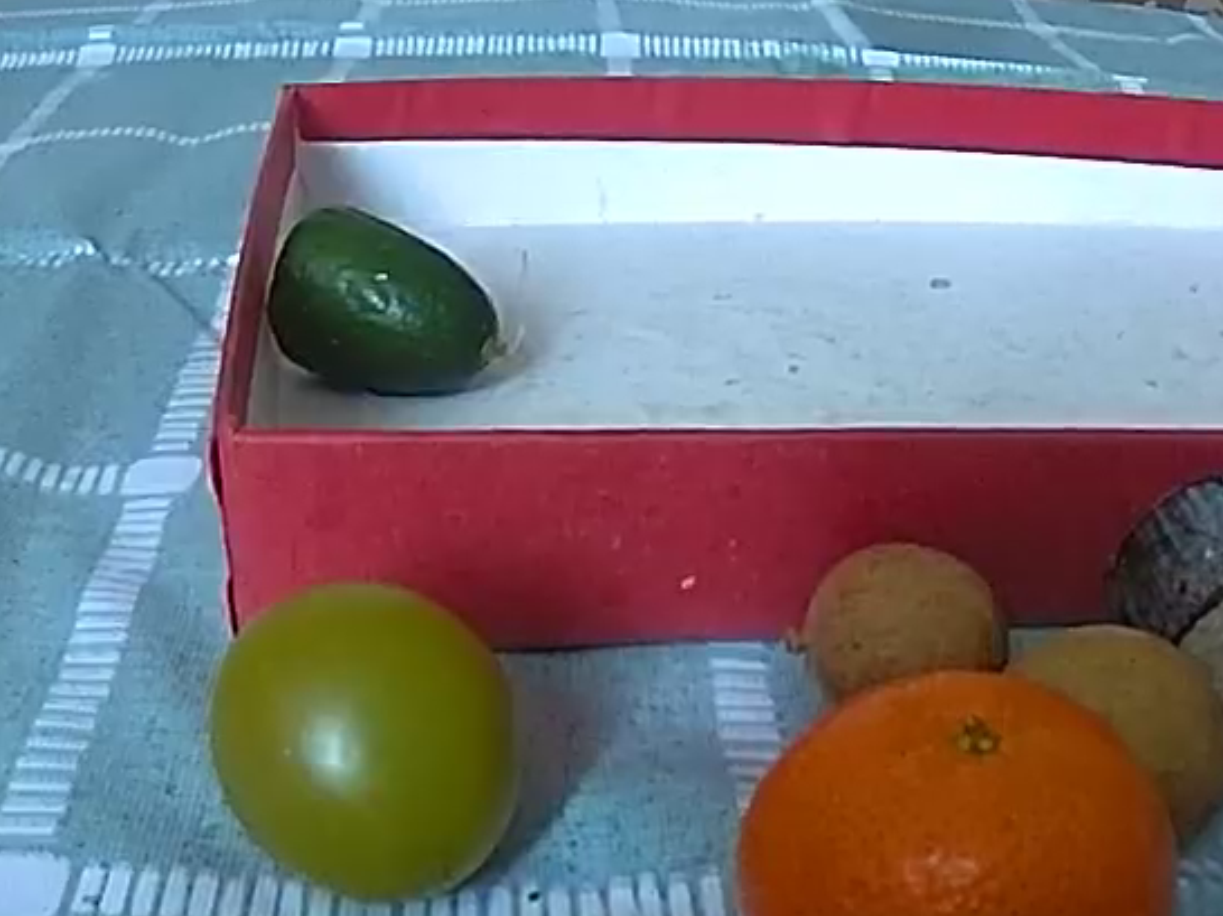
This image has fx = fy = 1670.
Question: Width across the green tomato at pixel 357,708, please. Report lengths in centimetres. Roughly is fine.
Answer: 3 cm

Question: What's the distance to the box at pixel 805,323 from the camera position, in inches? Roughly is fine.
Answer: 13 in

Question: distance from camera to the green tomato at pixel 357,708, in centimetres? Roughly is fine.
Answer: 17 cm

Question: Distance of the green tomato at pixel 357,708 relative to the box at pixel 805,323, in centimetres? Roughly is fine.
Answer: 19 cm

